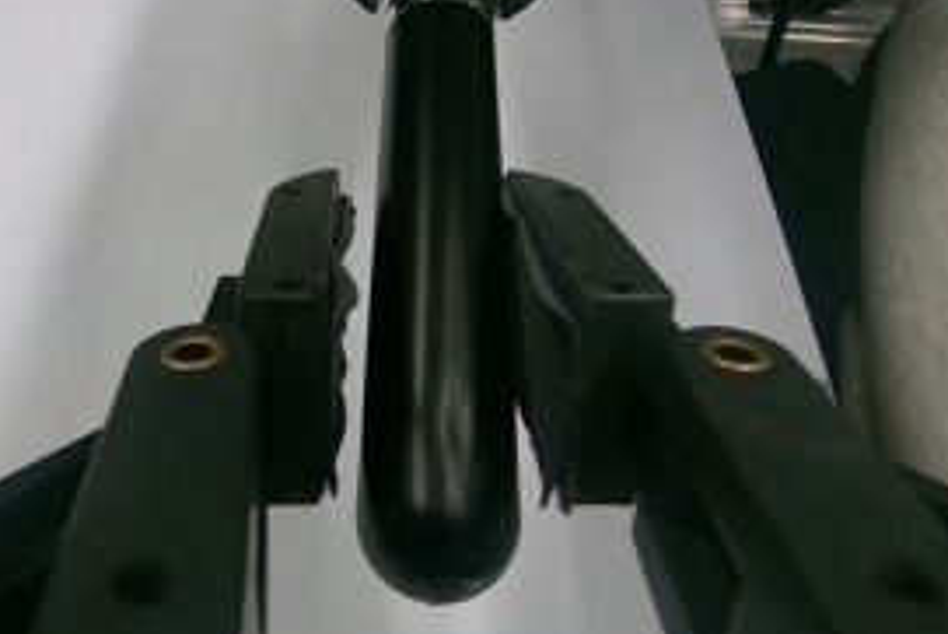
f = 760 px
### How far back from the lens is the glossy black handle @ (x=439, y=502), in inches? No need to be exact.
3 in.

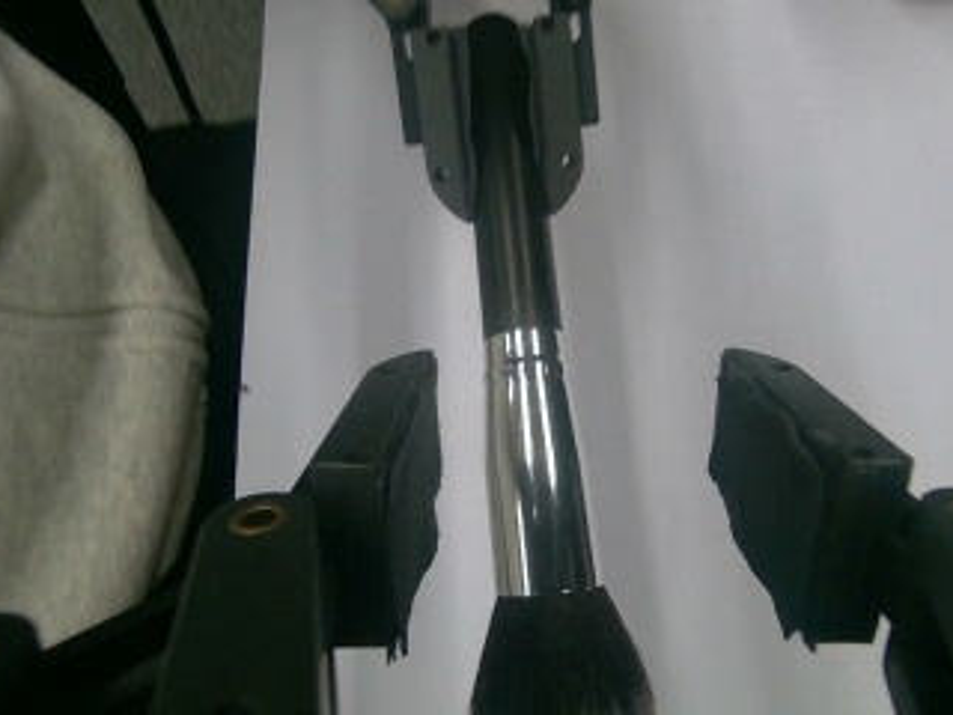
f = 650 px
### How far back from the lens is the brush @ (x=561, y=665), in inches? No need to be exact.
4 in.

